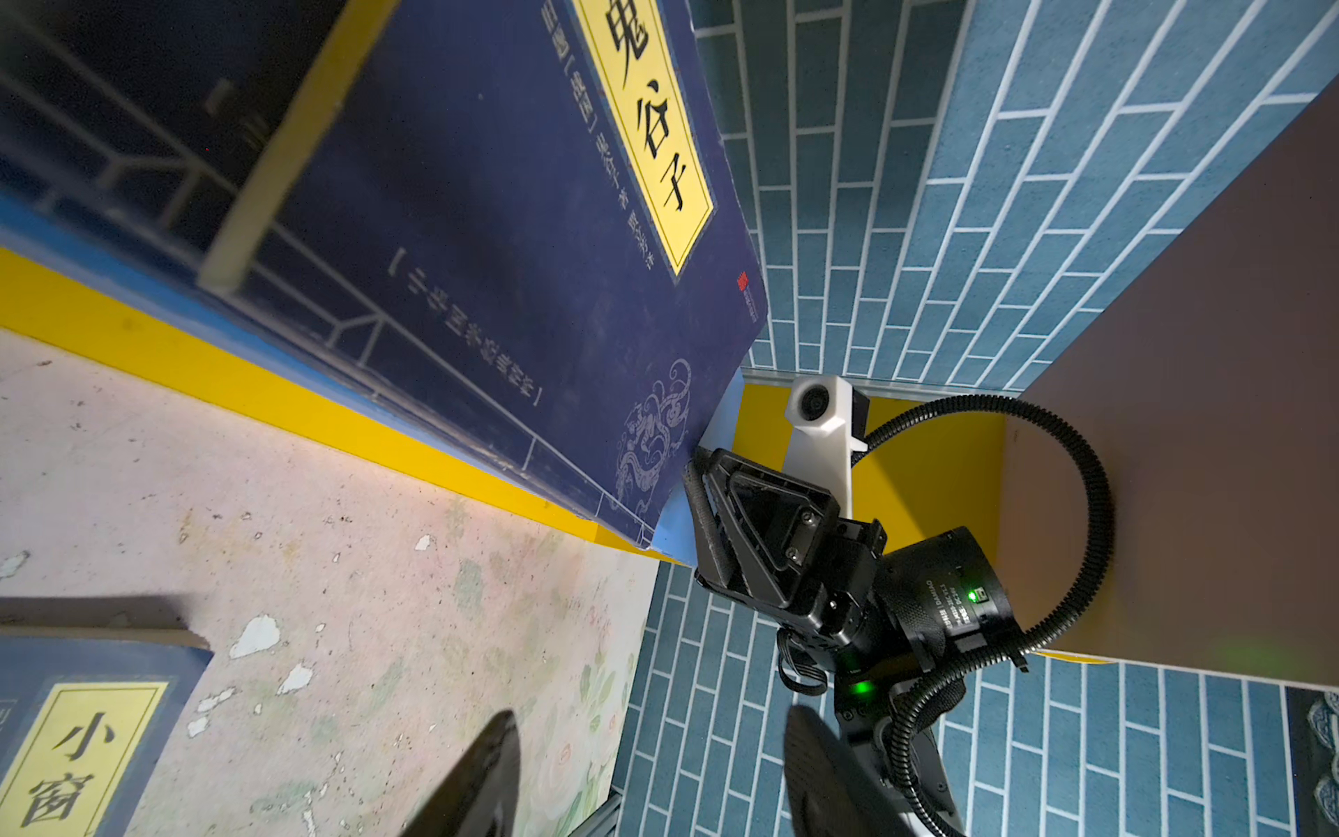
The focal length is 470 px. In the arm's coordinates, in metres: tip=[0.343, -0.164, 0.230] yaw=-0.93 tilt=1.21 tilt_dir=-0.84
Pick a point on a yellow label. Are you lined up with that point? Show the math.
Yellow label: pixel (634, 91)
Spot straight below the gripper: (58, 530)
Error right in the picture ≈ 0.080 m
Error up in the picture ≈ 0.120 m
Picture right, in the arm's axes = (cos(yaw), sin(yaw)) = (cos(-0.93), sin(-0.93)) = (0.598, -0.802)
Picture up, in the arm's axes = (-sin(yaw), cos(yaw)) = (0.802, 0.598)
Move = error right * picture right + error up * picture up = 0.080 * (0.598, -0.802) + 0.120 * (0.802, 0.598) = (0.144, 0.008) m
New position = tip + move = (0.343, -0.164) + (0.144, 0.008) = (0.487, -0.156) m
Length of the move = sqrt(0.144^2 + 0.008^2) = 0.144 m
Lined up (within 0.02 m)? 0.144 >= 0.02, so no
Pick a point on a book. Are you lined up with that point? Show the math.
Book: pixel (95, 687)
Spot straight below the gripper: (58, 530)
Error right in the picture ≈ -0.013 m, ignoring height (the point only appears right of the landing spot because of the viewpoint)
Error up in the picture ≈ -0.050 m
Picture right, in the arm's axes = (cos(yaw), sin(yaw)) = (cos(-0.93), sin(-0.93)) = (0.598, -0.802)
Picture up, in the arm's axes = (-sin(yaw), cos(yaw)) = (0.802, 0.598)
Move = error right * picture right + error up * picture up = -0.013 * (0.598, -0.802) + (-0.050) * (0.802, 0.598) = (-0.048, -0.019) m
New position = tip + move = (0.343, -0.164) + (-0.048, -0.019) = (0.295, -0.183) m
Length of the move = sqrt((-0.048)^2 + (-0.019)^2) = 0.052 m
Lined up (within 0.02 m)? 0.052 >= 0.02, so no
